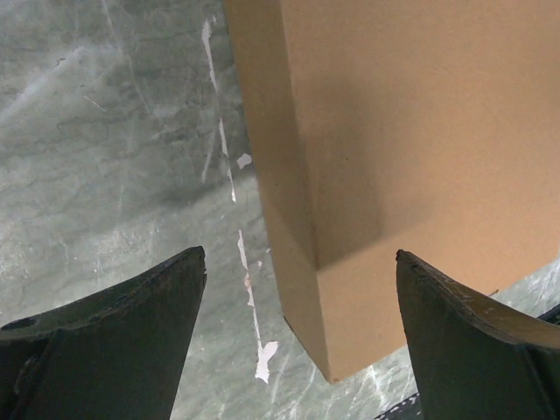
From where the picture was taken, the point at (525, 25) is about 0.154 m away.
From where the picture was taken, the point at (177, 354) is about 0.123 m away.
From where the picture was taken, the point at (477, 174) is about 0.172 m away.
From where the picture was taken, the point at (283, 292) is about 0.216 m away.
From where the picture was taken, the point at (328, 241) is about 0.150 m away.
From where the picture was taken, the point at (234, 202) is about 0.196 m away.
